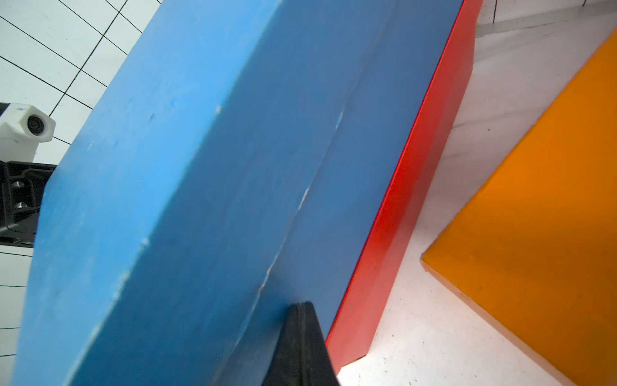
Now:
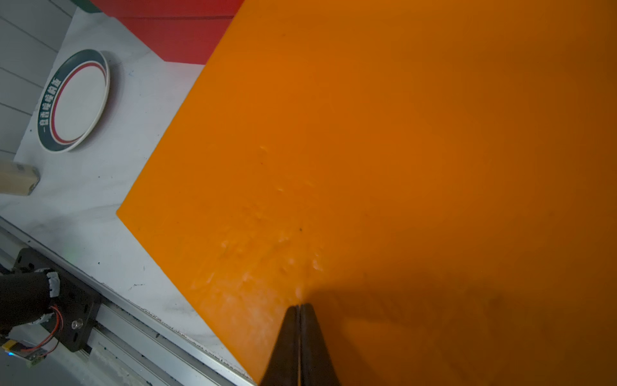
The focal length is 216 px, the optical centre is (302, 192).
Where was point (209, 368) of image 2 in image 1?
out of view
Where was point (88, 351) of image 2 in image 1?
out of view
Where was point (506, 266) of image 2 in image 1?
out of view
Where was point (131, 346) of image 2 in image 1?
out of view
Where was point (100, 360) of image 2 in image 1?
out of view
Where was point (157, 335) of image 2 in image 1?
out of view
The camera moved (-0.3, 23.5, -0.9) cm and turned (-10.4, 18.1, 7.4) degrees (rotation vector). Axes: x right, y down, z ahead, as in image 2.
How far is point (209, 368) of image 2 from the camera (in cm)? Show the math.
Same point in image 1: out of view, so can't triangulate
Estimated depth ≈ 22.9 cm
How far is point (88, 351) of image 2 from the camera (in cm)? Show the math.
Same point in image 1: out of view, so can't triangulate
Estimated depth ≈ 28.4 cm
